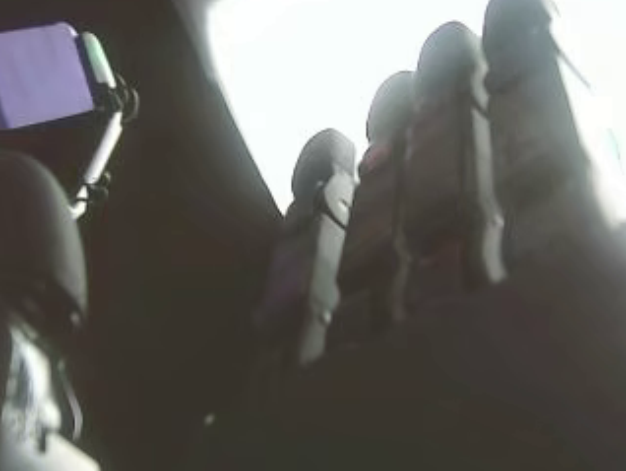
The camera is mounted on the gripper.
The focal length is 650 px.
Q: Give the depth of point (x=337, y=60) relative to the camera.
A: About 612 mm
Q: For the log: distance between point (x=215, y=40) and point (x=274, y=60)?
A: About 78 mm
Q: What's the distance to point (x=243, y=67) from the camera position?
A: About 691 mm
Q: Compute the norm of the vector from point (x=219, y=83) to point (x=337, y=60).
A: About 173 mm
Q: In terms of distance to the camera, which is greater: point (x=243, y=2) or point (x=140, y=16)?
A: Point (x=140, y=16)
